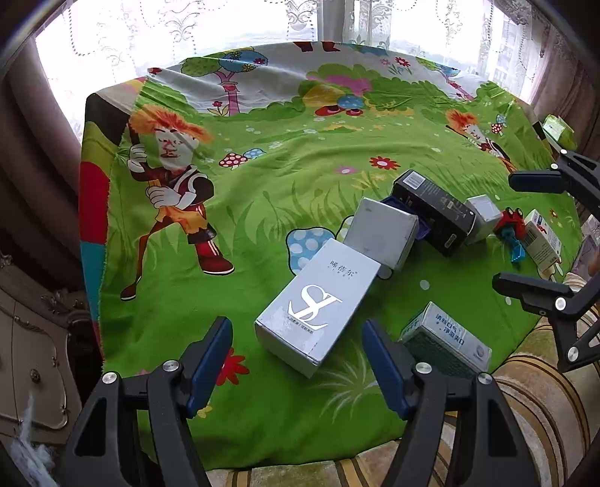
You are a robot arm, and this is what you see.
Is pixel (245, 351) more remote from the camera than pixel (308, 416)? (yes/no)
Yes
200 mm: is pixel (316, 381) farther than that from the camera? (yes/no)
No
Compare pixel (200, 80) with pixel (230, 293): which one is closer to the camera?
Pixel (230, 293)
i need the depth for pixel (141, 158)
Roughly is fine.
~190 mm
